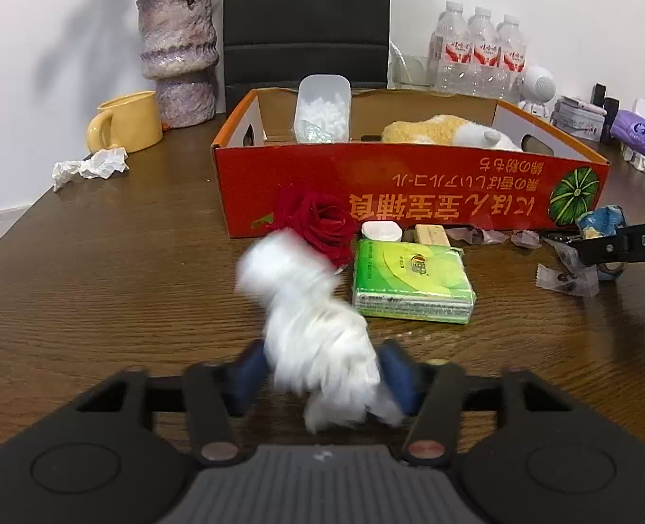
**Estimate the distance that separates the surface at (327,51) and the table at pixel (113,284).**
roughly 451 millimeters

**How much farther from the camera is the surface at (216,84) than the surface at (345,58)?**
Looks like 75 millimeters.

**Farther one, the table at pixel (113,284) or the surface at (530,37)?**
The surface at (530,37) sits farther back.

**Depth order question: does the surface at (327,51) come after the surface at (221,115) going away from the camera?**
Nope

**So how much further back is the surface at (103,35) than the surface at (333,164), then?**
The surface at (103,35) is 268 millimeters farther back.

